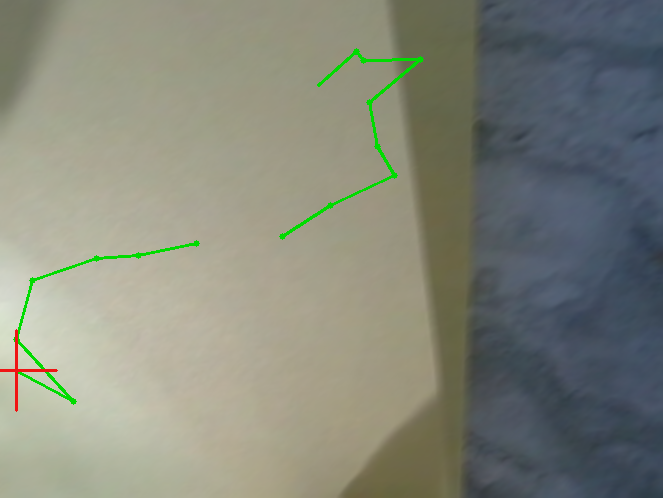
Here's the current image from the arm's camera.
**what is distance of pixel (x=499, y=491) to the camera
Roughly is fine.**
approximately 80 mm

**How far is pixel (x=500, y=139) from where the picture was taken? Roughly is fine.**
approximately 74 mm

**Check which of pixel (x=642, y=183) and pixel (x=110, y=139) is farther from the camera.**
pixel (x=110, y=139)

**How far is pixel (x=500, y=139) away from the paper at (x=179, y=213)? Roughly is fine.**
approximately 44 mm

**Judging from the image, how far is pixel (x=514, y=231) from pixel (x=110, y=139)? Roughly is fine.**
approximately 57 mm

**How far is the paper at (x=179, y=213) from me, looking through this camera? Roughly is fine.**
approximately 94 mm

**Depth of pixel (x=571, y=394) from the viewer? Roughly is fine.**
approximately 74 mm

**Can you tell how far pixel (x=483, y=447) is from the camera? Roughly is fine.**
approximately 80 mm

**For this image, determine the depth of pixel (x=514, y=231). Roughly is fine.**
approximately 75 mm

